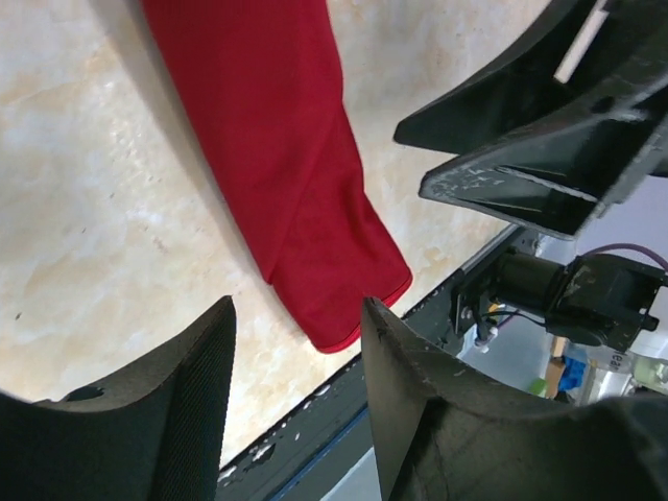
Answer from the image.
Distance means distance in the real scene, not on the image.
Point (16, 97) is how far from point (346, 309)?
They're about 21.6 centimetres apart.
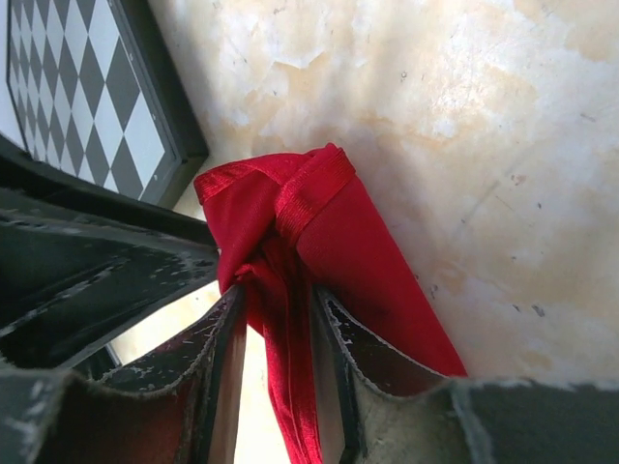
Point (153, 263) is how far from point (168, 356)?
They're about 7.4 centimetres apart.
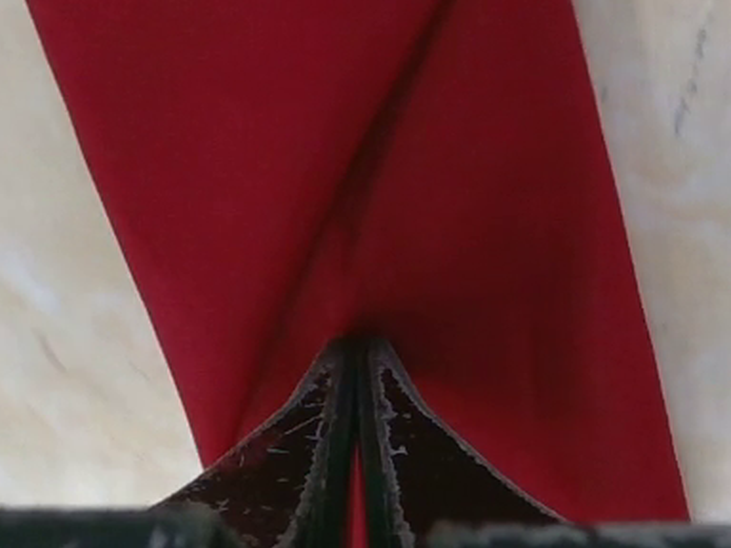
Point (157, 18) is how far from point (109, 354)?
They're about 7.7 centimetres apart.
